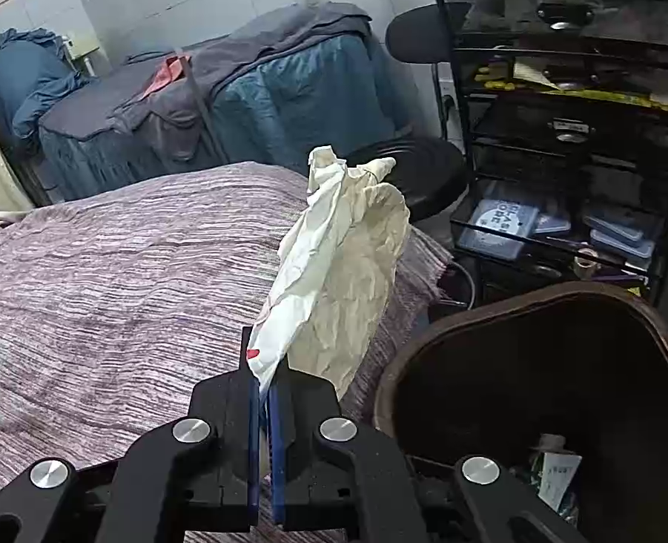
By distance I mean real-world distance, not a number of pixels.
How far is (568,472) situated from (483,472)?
38.7 cm

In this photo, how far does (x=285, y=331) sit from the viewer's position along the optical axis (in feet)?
0.37

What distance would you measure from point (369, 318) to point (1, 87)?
2583 millimetres

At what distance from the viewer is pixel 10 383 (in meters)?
0.34

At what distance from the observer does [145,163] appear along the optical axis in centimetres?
95.3

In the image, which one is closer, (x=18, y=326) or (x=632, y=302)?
(x=632, y=302)

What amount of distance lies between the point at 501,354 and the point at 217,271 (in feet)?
0.72

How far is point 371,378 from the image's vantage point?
1.055 ft

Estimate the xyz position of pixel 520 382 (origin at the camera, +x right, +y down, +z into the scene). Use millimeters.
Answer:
(156, 93, 350)

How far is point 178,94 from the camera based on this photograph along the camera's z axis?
828 mm

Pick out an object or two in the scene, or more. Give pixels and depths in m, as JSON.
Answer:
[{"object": "dark bin", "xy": [632, 418], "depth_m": 0.289}, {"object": "crumpled white paper wrapper", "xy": [339, 262], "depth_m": 0.134}]

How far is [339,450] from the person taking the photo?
0.262 feet

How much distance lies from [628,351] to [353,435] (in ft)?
0.97

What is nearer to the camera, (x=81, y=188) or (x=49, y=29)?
(x=81, y=188)

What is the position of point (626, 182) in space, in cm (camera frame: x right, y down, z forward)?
(39.8, -10.5, 51.4)

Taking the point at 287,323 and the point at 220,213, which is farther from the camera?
the point at 220,213

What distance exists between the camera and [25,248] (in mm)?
530

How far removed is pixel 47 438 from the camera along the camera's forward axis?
0.30 meters
